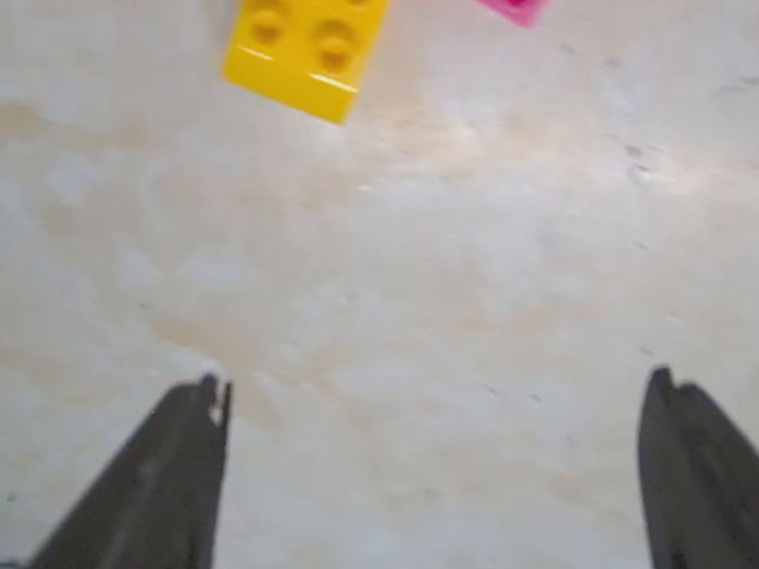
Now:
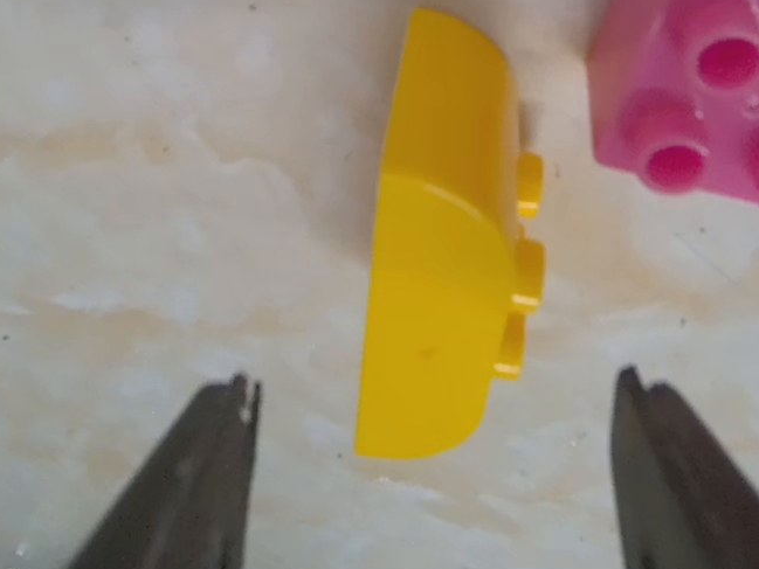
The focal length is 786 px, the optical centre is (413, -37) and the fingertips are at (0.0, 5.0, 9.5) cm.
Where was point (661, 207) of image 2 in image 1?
[445, 63]
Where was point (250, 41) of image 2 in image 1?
out of view
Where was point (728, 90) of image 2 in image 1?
out of view
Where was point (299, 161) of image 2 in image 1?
out of view
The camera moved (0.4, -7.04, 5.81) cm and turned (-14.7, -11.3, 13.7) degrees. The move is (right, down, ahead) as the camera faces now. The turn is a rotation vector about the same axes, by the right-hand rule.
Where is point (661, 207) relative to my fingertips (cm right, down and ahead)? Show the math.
Match in image 1: (445, 63)
Lens distortion: small
With the camera's turn undone = (445, 63) rotated by (14.7, 11.3, -13.7) degrees = (602, -168)
Disparity in y = -168 - 207 = -375 px
Pixels from centre = -168 - (-37) = -131 px
Depth = (focal length × move down - pixels from centre × move ahead) / disparity = (786 × (-7.04) - (-131) × 5.81) / (-375) = (-5533.44 - (-761.11)) / (-375) = -4772.33 / (-375) = 12.7 cm
Right of the camera ≈ 4.0 cm
Down from the camera ≈ 3.7 cm
Offset = (right, down, depth) - fingertips = (4.0, 3.7, 12.7) - (0.0, 5.0, 9.5) = (4.0, -1.3, 3.2) cm
Is that point where the fingertips would close? no
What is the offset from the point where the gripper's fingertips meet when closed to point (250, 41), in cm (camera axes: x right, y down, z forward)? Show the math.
Match in image 1: out of view, so can't triangulate
Depth by eye ≈ 12.1 cm
Right of the camera = (x - centre x) × depth / focal length = (250 - 413) × 12.1 / 786 = -2.5 cm
Down from the camera = (y - centre y) × depth / focal length = (41 - (-37)) × 12.1 / 786 = 1.2 cm
Offset = (right, down, depth) - fingertips = (-2.5, 1.2, 12.1) - (0.0, 5.0, 9.5) = (-2.5, -3.8, 2.6) cm
Is that point where the fingertips would close? no
